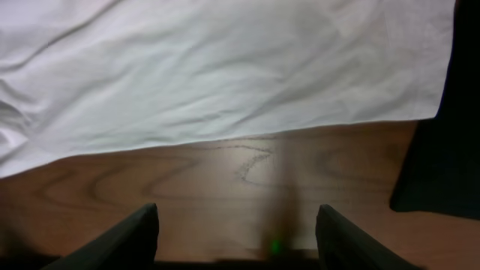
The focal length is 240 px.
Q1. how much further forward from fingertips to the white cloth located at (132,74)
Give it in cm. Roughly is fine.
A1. 19cm

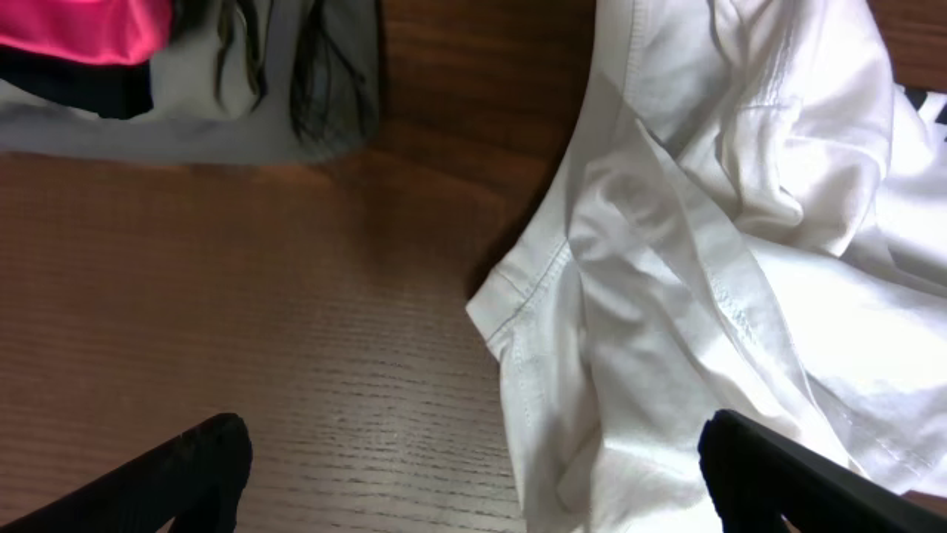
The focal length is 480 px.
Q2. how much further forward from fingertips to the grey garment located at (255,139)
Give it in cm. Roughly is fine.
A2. 10cm

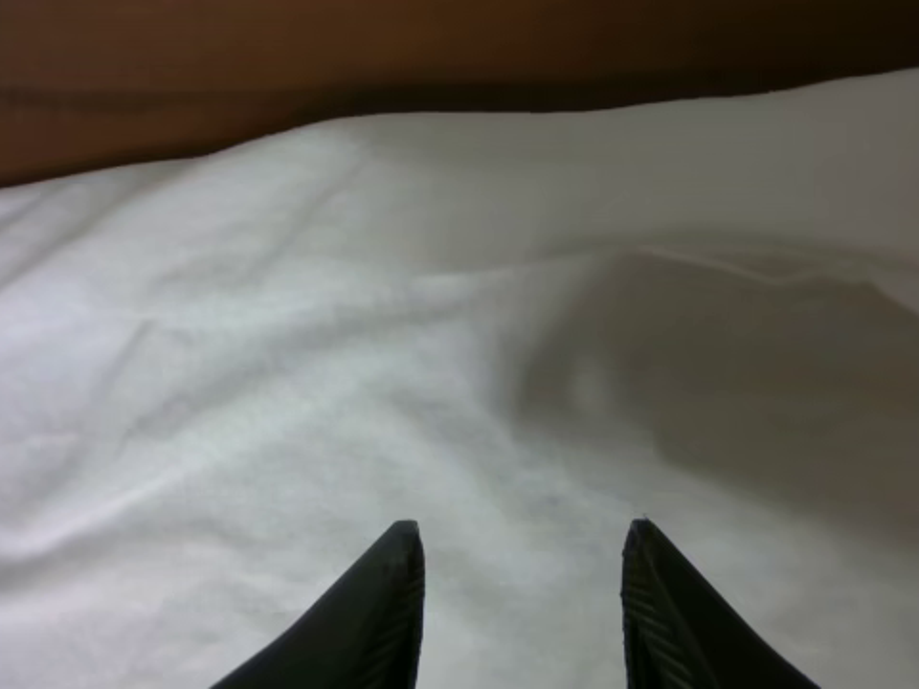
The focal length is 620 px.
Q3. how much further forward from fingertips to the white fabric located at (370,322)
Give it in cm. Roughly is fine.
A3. 5cm

